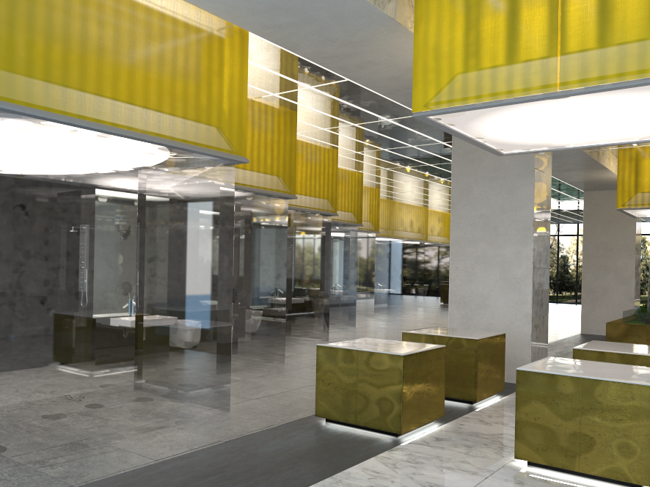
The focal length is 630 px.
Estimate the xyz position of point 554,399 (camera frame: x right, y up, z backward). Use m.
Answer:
(2.48, -1.76, -7.85)

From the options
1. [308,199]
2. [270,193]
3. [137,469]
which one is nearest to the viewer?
[137,469]

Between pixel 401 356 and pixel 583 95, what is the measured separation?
3655mm

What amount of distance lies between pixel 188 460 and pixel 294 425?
2.34 metres

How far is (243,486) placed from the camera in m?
6.36

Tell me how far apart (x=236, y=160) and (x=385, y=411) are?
4158 mm

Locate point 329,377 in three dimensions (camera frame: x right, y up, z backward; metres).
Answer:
(0.04, -1.92, -9.22)

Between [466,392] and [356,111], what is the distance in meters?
7.01

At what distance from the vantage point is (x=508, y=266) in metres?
14.2

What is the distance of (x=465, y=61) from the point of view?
25.9 ft

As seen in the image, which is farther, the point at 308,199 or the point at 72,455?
the point at 308,199

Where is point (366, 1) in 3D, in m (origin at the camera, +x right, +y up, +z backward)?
(0.45, 2.80, -7.70)

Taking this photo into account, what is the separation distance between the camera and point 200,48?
880 cm

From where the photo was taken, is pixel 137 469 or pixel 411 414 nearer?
pixel 137 469

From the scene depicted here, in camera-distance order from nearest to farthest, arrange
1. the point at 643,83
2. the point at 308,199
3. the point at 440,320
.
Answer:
1. the point at 643,83
2. the point at 308,199
3. the point at 440,320

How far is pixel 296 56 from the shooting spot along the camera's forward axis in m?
11.1

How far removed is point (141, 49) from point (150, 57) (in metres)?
0.18

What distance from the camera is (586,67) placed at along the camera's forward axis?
7296mm

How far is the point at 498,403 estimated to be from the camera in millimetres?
11837

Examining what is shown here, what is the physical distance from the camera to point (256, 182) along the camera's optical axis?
13679mm

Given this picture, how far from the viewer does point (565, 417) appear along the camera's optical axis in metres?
7.80

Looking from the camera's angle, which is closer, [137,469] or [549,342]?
[137,469]

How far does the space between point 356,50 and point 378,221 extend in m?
20.8
